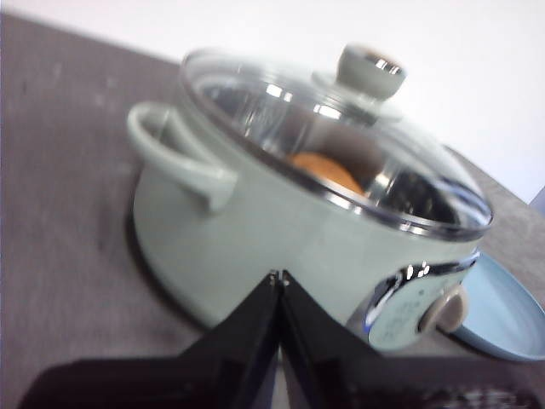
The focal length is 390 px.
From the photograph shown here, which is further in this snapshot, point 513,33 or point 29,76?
point 513,33

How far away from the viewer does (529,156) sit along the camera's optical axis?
4.223ft

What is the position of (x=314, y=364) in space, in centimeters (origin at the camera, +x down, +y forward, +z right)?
(3.0, 7.4, 0.7)

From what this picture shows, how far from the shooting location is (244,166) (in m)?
0.20

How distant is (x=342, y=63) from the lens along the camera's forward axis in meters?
0.26

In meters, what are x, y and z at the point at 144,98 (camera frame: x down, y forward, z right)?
(-0.145, 0.529, -0.183)

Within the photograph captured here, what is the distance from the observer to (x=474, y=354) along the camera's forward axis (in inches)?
14.23

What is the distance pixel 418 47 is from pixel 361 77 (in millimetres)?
748

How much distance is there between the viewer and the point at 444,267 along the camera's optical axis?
231 millimetres

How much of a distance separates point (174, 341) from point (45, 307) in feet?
0.26

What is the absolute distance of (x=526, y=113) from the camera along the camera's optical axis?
3.743ft

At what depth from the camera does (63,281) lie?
24.8 centimetres

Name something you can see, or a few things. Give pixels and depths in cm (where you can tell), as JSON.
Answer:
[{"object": "orange-brown potato", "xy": [328, 171]}, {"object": "steamer", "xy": [256, 230], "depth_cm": 20.7}, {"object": "handle", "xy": [175, 153]}]

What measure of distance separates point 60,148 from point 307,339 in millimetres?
355

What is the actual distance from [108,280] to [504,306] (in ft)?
1.44

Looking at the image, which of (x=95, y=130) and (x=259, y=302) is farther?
(x=95, y=130)

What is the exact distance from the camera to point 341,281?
214 mm

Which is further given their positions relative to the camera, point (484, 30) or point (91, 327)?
point (484, 30)
